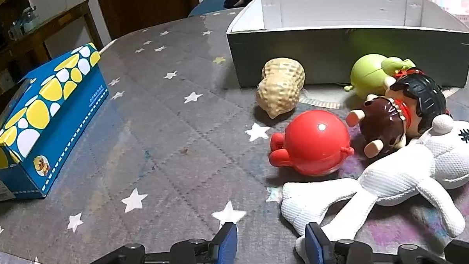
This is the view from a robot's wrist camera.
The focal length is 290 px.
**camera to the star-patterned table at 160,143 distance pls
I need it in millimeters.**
288

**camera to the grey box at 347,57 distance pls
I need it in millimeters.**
293

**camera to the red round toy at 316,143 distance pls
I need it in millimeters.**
194

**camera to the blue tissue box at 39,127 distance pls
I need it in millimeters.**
243

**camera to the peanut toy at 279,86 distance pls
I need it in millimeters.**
267

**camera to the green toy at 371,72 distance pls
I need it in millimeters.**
251

